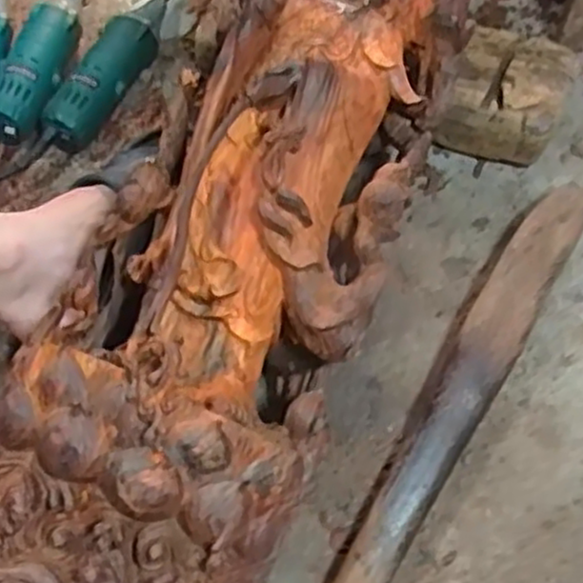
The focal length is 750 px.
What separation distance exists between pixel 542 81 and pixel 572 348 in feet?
0.751

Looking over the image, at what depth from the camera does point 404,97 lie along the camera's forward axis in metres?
0.576

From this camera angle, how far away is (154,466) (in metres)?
0.421

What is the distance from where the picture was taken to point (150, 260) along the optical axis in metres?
0.517

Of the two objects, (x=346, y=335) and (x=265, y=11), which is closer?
(x=346, y=335)

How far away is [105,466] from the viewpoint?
0.428 m

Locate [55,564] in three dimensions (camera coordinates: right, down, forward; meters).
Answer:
(-0.136, 0.157, 0.426)

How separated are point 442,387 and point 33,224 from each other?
33.9 centimetres

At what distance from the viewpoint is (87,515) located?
1.437ft

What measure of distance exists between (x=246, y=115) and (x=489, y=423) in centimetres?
31.0

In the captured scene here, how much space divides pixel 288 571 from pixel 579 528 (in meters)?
0.220

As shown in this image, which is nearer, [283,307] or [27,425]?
[27,425]

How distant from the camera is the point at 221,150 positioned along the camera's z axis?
53.2 cm

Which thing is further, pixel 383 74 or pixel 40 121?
pixel 40 121

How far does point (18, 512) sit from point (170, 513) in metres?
0.088

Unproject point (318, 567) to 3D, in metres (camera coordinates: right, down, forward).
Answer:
(0.020, 0.210, 0.581)

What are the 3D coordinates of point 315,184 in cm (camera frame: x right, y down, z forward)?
(1.6, -7.3, 51.5)

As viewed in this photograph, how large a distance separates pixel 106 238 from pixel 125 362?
141 mm

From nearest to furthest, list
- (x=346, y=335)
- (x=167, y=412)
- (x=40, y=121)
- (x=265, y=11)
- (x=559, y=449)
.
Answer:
(x=167, y=412) < (x=346, y=335) < (x=265, y=11) < (x=559, y=449) < (x=40, y=121)

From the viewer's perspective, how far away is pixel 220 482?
441 mm

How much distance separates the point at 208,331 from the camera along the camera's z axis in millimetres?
492

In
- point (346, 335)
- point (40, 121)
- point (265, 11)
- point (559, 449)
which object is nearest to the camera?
point (346, 335)

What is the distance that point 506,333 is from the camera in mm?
599
